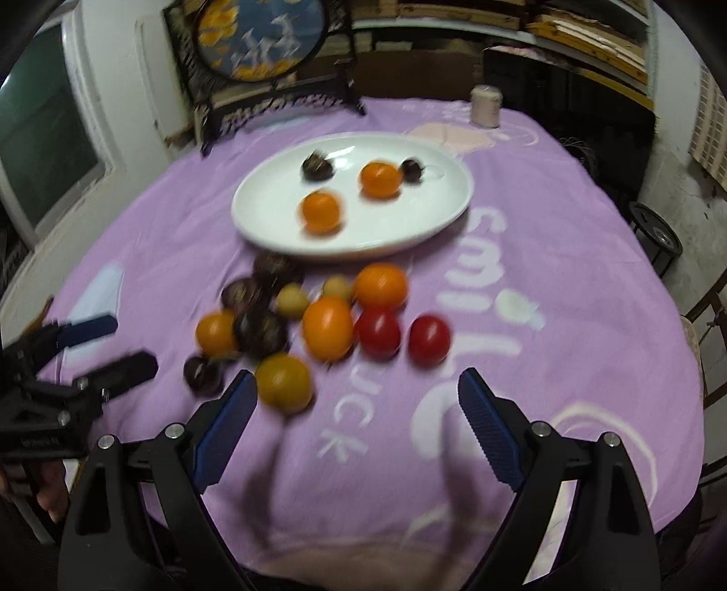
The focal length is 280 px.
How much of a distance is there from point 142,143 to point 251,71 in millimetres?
1055

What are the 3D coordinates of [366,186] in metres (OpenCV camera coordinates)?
(0.007, -0.115, 0.275)

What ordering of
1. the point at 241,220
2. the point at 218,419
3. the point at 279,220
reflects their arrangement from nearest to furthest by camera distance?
1. the point at 218,419
2. the point at 241,220
3. the point at 279,220

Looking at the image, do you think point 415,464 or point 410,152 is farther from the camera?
point 410,152

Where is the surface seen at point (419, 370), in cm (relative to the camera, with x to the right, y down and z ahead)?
(3.8, 4.7, 17.3)

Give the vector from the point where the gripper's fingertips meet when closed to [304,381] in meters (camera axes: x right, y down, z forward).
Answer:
(-0.032, 0.011, 0.020)

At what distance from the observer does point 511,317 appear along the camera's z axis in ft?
0.61

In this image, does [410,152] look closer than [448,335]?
No

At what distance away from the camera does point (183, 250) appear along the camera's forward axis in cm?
27.5

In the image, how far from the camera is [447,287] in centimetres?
21.1

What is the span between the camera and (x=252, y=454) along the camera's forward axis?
141 millimetres

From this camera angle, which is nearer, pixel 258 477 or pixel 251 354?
pixel 258 477

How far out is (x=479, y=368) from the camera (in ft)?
0.55

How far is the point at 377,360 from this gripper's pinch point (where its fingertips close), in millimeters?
53

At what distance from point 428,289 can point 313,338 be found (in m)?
0.10

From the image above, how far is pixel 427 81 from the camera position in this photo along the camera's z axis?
0.93m

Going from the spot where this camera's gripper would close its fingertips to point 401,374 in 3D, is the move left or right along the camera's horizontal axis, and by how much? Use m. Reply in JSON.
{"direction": "right", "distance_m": 0.026}

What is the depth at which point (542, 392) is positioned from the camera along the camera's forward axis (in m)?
0.15

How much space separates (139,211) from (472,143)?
1.978ft

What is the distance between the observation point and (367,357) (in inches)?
7.21

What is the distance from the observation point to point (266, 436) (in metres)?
0.15

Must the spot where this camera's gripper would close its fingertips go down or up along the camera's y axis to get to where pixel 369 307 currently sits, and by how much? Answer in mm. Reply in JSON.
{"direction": "up", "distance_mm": 30}

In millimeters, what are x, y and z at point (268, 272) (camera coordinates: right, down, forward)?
(-69, -19, 204)

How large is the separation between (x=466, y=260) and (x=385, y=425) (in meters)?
0.15

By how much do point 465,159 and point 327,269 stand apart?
10.90 inches

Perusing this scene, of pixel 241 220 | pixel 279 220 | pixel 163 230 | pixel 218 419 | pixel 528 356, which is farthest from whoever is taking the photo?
pixel 163 230

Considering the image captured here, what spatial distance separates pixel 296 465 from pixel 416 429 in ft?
0.24
